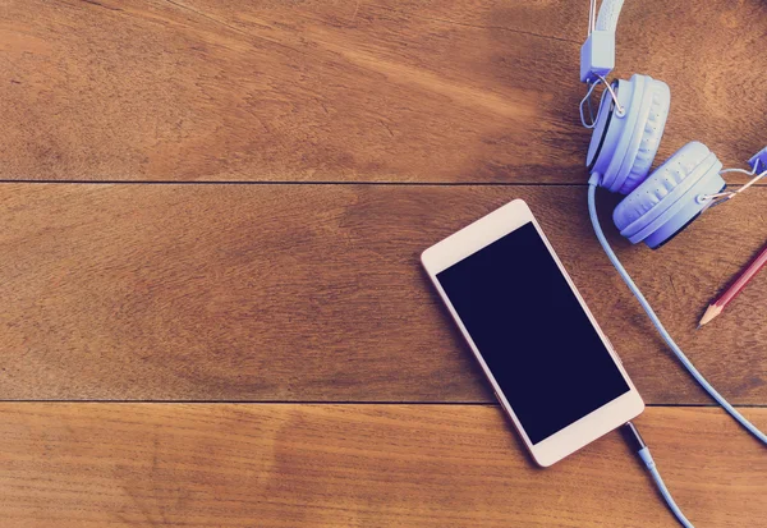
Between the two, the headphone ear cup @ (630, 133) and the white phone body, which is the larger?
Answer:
the white phone body
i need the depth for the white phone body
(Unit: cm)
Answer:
approximately 52.9cm
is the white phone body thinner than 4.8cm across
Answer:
no
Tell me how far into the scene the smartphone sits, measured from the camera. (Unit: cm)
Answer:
approximately 53.5cm
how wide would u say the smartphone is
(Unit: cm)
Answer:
approximately 7.2cm
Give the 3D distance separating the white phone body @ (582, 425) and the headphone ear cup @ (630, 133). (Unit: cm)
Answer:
approximately 17.3cm
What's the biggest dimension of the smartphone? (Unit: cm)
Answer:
approximately 14.8cm
